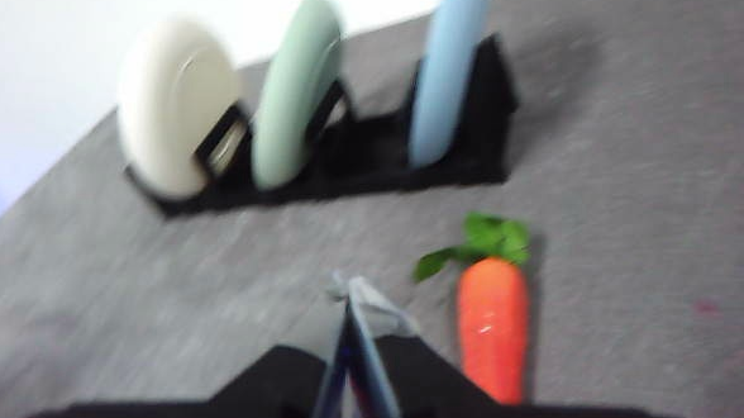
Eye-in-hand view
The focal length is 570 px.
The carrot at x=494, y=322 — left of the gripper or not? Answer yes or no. no
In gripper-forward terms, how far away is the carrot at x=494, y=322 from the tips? 169 mm
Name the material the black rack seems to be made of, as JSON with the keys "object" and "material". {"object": "black rack", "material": "plastic or coated metal"}
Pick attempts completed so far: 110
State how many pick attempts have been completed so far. 110 pick attempts
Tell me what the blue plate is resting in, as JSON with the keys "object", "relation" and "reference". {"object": "blue plate", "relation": "in", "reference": "black rack"}
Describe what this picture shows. A blurry wrist-camera view shows a gripper over a grey surface with a toy-like orange carrot with green leaves and a black rack holding white, green and blue plates.
